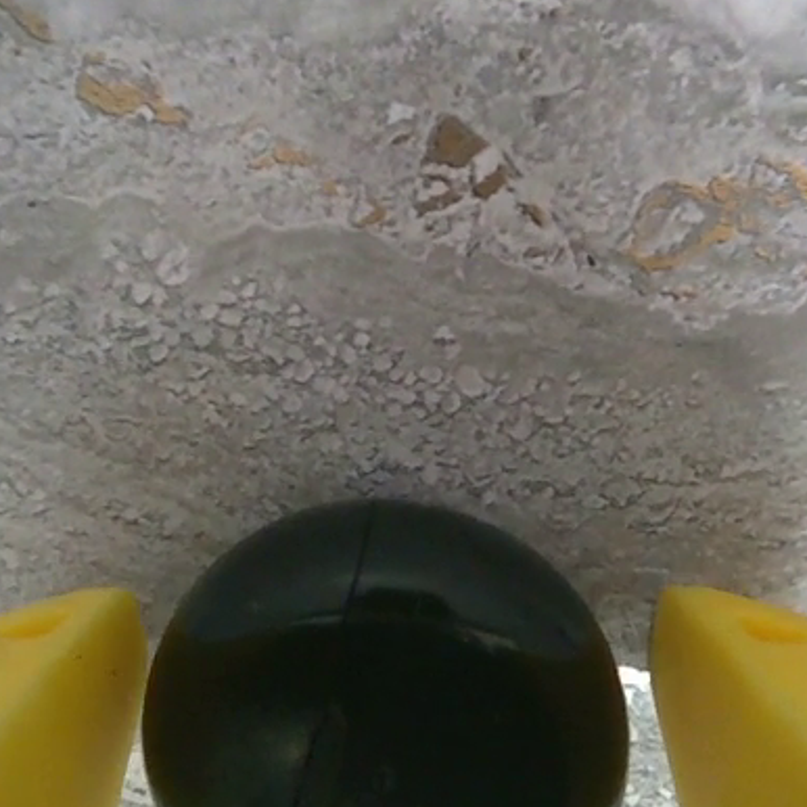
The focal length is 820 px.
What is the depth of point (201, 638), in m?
0.078
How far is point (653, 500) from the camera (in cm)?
9.0
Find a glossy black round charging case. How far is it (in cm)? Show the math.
Location: (385, 659)
Endpoints: (155, 661), (613, 661)
Size in pixels = 613 - 155 = 458 px
True size: about 4.4 cm
Depth = focal length * true size / size in pixels = 820 * 4.4 / 458 = 7.9 cm
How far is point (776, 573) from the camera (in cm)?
9.1
